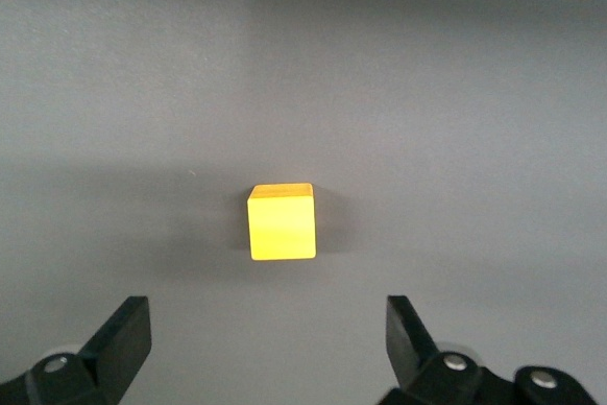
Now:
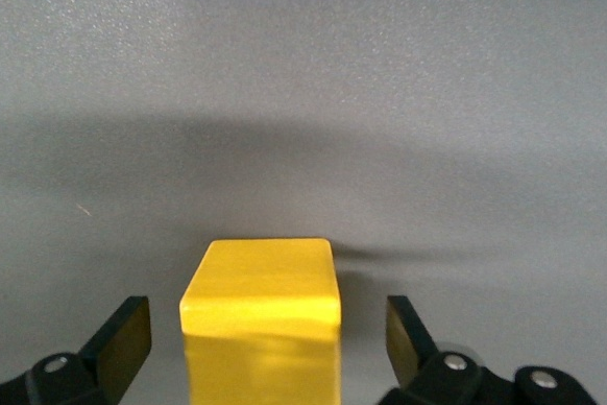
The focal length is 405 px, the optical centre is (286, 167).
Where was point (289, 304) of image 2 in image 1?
[287, 197]
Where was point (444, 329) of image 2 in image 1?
[367, 228]
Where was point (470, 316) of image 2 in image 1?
[379, 221]
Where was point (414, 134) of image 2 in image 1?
[345, 131]
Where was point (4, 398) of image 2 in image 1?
on the gripper
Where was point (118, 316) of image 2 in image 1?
on the gripper
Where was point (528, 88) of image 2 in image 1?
[395, 108]
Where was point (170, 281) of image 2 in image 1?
[231, 205]
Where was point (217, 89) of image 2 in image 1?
[254, 113]
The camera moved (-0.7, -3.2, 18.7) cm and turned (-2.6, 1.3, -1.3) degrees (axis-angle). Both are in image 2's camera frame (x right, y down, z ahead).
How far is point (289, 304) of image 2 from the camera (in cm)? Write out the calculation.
Match in image 1: (287, 197)
Lens distortion: small
With the camera's turn undone = (287, 197) rotated by (2.6, -1.3, 1.3) degrees = (277, 178)
Shift in y = 178 - 304 = -126 px
Pixels from centre = 178 - 167 = 11 px
Depth = (focal length × move down - pixels from centre × move ahead) / shift = (405 × (-3.2) - 11 × 18.7) / (-126) = (-1296 - 205.7) / (-126) = -1501.7 / (-126) = 11.9 cm
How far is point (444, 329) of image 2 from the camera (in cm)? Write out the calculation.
Match in image 1: (367, 228)
Lens distortion: small
With the camera's turn undone = (367, 228) rotated by (2.6, -1.3, 1.3) degrees = (356, 211)
Shift in y = 211 - 329 = -118 px
Pixels from centre = 211 - 167 = 44 px
Depth = (focal length × move down - pixels from centre × move ahead) / shift = (405 × (-3.2) - 44 × 18.7) / (-118) = (-1296 - 822.8) / (-118) = -2118.8 / (-118) = 18.0 cm
